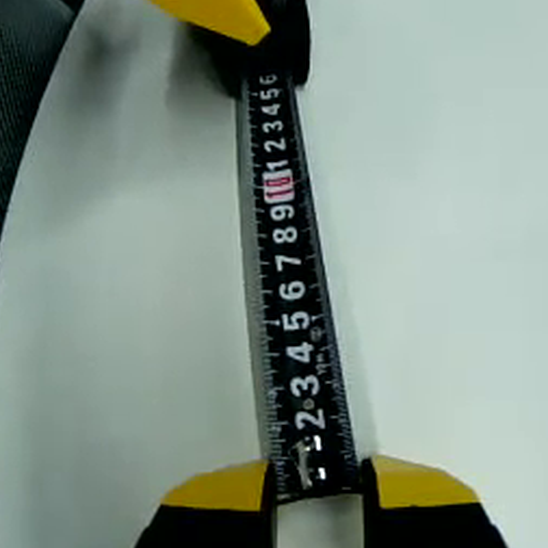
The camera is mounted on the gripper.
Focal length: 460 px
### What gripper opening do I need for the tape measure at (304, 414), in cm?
2.3 centimetres

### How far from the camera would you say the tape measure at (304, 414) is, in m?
0.117 metres

